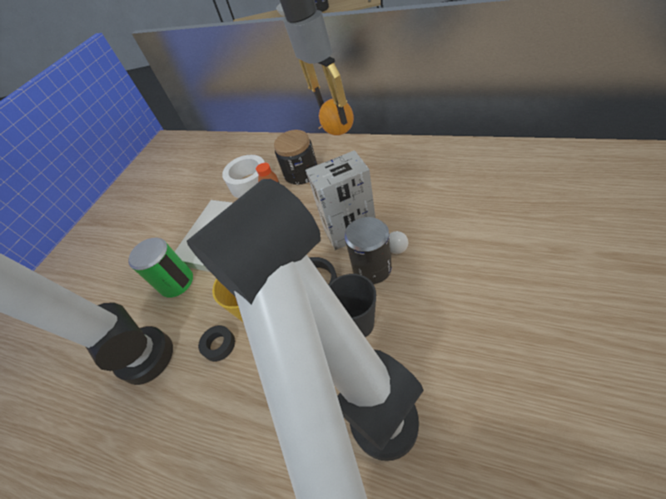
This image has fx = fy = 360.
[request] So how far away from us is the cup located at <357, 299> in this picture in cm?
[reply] 60.0 cm
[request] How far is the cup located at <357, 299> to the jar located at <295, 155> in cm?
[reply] 37.1 cm
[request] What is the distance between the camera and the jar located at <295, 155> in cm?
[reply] 79.0 cm
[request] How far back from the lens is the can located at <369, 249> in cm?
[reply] 56.7 cm
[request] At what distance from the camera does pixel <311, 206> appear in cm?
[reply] 80.5 cm
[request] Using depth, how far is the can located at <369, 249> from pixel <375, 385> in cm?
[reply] 25.0 cm
